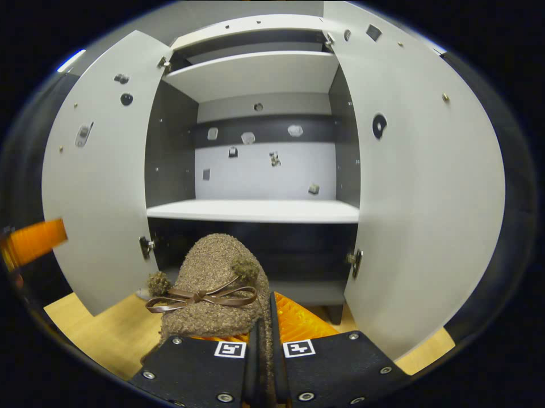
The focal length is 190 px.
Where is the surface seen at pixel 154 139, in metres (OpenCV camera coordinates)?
(-0.309, -0.199, 0.377)

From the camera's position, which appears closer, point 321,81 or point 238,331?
point 238,331

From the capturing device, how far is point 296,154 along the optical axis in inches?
22.77

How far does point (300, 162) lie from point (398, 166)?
430 mm

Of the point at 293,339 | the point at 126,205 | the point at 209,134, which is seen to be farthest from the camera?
the point at 209,134

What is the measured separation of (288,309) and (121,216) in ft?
1.262

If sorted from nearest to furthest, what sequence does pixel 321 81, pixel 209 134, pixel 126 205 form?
pixel 126 205 → pixel 321 81 → pixel 209 134

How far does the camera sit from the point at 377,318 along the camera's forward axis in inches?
6.75

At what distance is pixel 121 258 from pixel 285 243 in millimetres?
492

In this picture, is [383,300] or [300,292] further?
[300,292]

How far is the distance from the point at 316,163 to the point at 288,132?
15.2 cm

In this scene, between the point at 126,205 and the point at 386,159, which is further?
the point at 126,205

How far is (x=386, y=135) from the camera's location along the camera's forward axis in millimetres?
185

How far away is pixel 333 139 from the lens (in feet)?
1.833

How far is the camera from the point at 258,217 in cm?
32.6

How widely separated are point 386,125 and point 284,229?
1.548 feet

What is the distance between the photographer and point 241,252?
157 millimetres

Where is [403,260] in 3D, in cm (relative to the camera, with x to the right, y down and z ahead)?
(14.9, 7.0, 15.4)

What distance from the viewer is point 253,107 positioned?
561 millimetres

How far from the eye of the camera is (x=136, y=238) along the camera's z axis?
1.088 ft

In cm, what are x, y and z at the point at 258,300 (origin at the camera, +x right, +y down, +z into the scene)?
(-0.9, 7.5, 10.8)

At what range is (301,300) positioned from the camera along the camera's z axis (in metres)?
0.340

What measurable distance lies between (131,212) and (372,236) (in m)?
0.480
